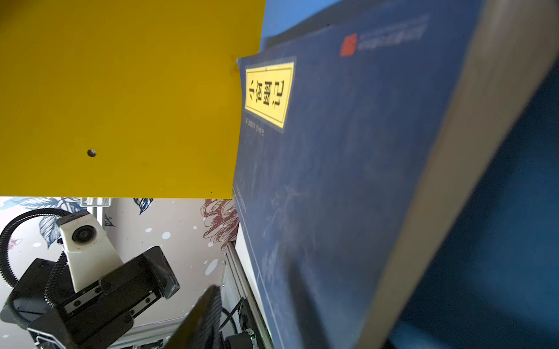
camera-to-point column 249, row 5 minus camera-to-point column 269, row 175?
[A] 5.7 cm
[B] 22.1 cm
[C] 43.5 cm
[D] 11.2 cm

A

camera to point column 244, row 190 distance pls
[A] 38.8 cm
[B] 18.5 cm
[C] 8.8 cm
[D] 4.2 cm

B

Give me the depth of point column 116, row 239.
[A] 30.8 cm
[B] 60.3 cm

B

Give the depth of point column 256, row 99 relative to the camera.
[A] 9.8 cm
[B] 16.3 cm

B

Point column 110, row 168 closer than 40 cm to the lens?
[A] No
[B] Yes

B

